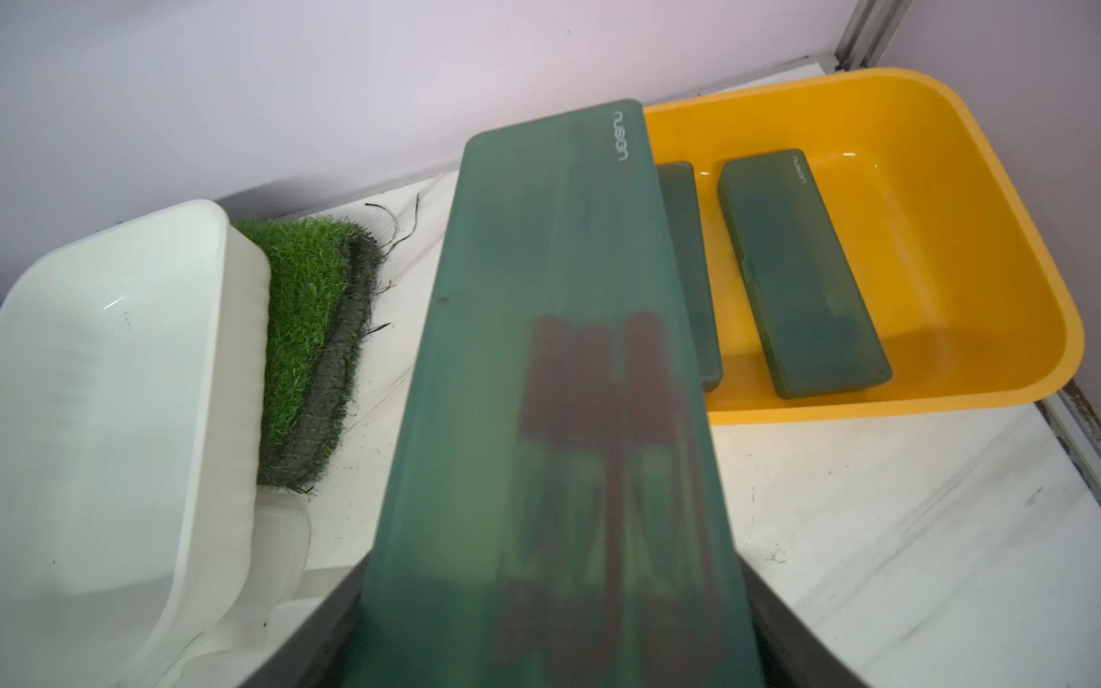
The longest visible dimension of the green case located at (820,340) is nineteen centimetres.
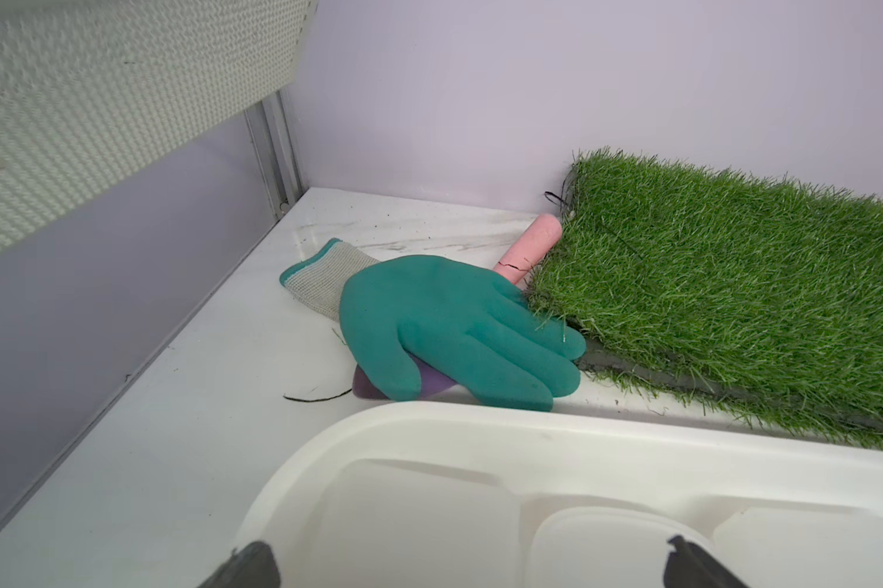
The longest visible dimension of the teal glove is sixteen centimetres.
